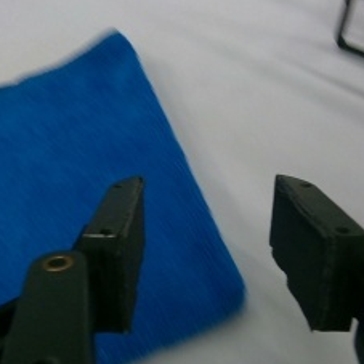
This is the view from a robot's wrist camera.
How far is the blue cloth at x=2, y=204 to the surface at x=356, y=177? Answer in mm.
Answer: 162 mm
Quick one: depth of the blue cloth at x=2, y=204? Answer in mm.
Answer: 161 mm
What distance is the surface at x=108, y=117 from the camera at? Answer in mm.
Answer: 178 mm
